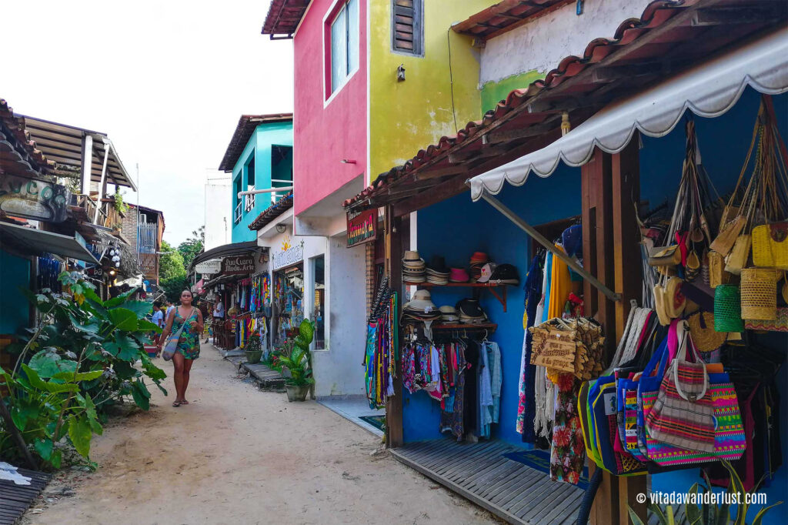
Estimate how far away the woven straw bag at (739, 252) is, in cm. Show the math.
Endpoints: (750, 235), (728, 272)
True size ~ 19.2 cm
Size in the image = sqrt((750 - 728)**2 + (272 - 235)**2) = 43 px
Focal length ~ 610 px
Distance = focal length * true size / size in the image = 610 * 19.2 / 43 = 272.4 cm
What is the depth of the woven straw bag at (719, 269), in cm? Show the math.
Endpoints: (712, 251), (715, 287)
True size ~ 17.3 cm
Size in the image = sqrt((715 - 712)**2 + (287 - 251)**2) = 36 px
Distance = focal length * true size / size in the image = 610 * 17.3 / 36 = 293.1 cm
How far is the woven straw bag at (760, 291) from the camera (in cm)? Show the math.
Endpoints: (759, 268), (759, 320)
True size ~ 22.7 cm
Size in the image = 320 - 268 = 52 px
Distance = focal length * true size / size in the image = 610 * 22.7 / 52 = 266.3 cm
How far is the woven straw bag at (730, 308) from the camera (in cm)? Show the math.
Endpoints: (725, 284), (729, 332)
True size ~ 22.2 cm
Size in the image = sqrt((729 - 725)**2 + (332 - 284)**2) = 48 px
Distance = focal length * true size / size in the image = 610 * 22.2 / 48 = 282.1 cm
